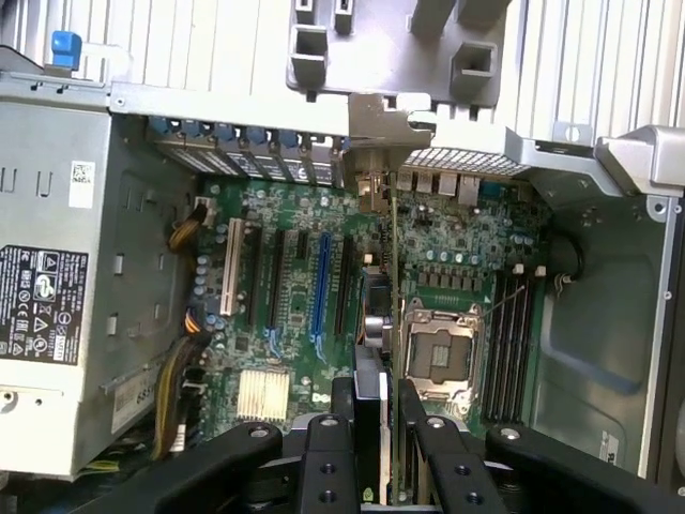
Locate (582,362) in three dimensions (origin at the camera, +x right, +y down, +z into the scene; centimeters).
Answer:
(18.6, 7.8, 32.5)

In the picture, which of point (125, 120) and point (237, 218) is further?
point (237, 218)

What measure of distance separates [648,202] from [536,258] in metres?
0.149

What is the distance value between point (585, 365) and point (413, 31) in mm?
330

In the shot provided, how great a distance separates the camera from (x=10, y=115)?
0.776 ft

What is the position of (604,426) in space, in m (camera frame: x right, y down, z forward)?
(0.181, 0.115, 0.290)

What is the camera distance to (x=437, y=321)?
38.2 cm

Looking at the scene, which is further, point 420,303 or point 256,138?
point 420,303

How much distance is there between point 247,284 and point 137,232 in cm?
11.8

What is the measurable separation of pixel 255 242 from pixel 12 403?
0.671ft

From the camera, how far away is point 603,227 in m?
0.312

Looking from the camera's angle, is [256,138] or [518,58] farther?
[518,58]

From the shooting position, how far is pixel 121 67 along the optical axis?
0.394 metres

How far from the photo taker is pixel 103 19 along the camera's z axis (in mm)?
394

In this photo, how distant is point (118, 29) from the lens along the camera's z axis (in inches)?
15.56

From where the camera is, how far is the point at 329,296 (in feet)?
1.262

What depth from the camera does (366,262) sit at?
384mm
